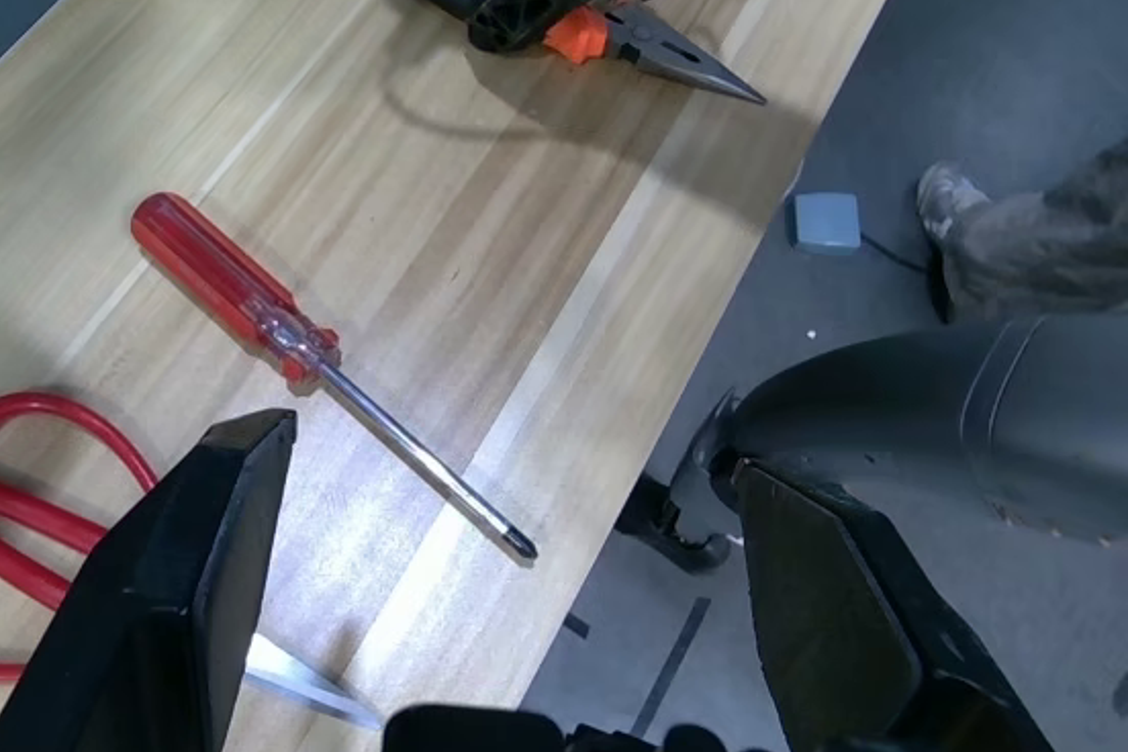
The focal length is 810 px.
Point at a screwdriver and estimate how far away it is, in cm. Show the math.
Location: (254, 305)
Endpoints: (141, 203), (530, 559)
Span in pixels = sqrt((530 - 141)**2 + (559 - 203)**2) = 527 px
True span ~ 17.9 cm
Depth = focal length * true span / span in pixels = 810 * 17.9 / 527 = 27.5 cm
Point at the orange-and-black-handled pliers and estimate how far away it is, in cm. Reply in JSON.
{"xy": [626, 31], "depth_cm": 31.4}
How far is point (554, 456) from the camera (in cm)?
27.6
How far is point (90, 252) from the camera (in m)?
0.293
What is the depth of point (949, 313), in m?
0.923
